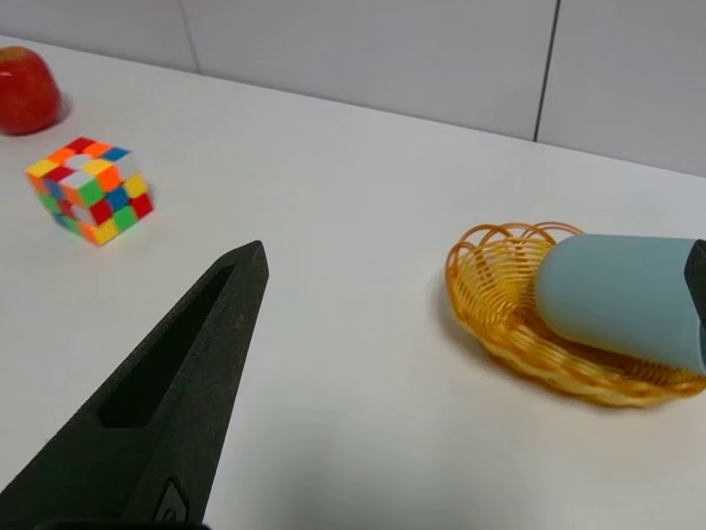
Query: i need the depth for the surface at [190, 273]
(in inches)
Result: 17.6 inches
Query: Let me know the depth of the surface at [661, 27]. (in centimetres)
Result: 42.9 centimetres
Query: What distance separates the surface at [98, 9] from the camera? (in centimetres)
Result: 70.9 centimetres
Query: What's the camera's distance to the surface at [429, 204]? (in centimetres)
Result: 48.8 centimetres
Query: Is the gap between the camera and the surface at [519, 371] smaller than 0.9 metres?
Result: yes
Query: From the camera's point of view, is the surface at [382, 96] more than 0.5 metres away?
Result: yes
